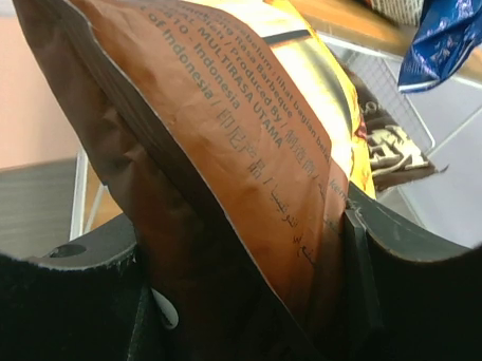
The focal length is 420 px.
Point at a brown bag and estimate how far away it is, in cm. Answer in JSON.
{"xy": [210, 186], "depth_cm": 7.2}
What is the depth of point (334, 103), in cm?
10.5
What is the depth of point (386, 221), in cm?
9.4
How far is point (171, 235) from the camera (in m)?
0.077
